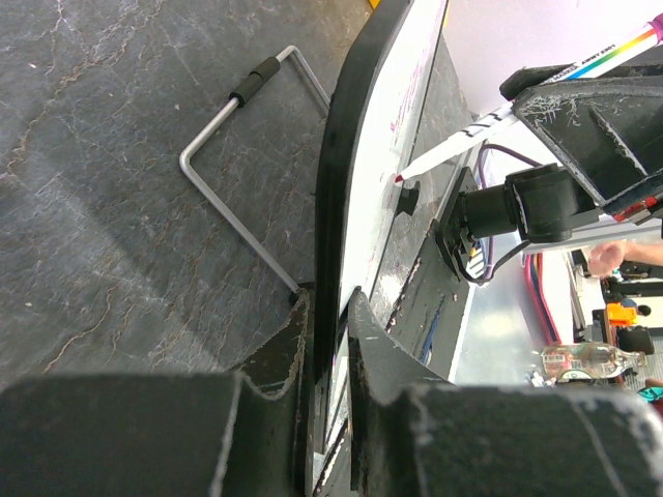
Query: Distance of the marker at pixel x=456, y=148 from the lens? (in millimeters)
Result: 205 mm
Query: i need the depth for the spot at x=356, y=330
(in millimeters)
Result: 112 mm
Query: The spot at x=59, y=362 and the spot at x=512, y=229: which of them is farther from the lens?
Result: the spot at x=512, y=229
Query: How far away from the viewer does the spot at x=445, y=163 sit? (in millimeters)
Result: 549 mm
